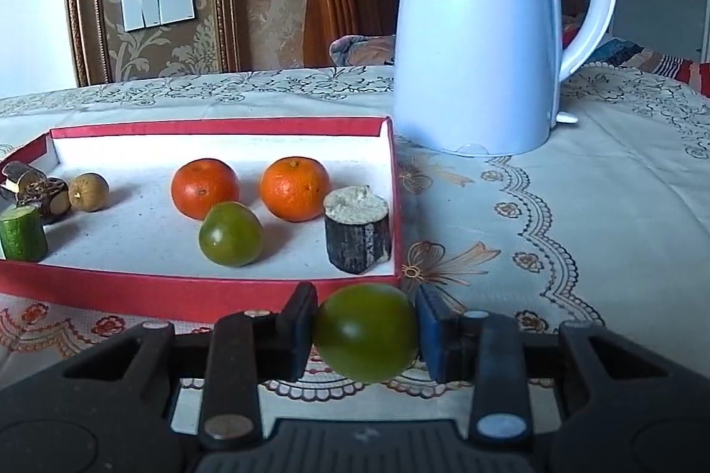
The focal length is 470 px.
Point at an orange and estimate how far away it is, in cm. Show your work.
Pixel: (293, 183)
Edges: (295, 156), (295, 221)
Apparent size = 221 - 156 = 65 px
Actual size ≈ 3.9 cm
Distance = focal length · actual size / apparent size = 470 · 3.9 / 65 = 28.2 cm
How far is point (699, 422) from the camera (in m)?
0.05
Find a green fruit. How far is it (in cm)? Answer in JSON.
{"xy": [366, 324], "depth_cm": 12.0}
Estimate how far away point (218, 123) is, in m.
0.35
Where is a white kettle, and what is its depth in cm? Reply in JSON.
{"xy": [481, 65], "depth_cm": 35.5}
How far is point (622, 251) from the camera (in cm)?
24.3
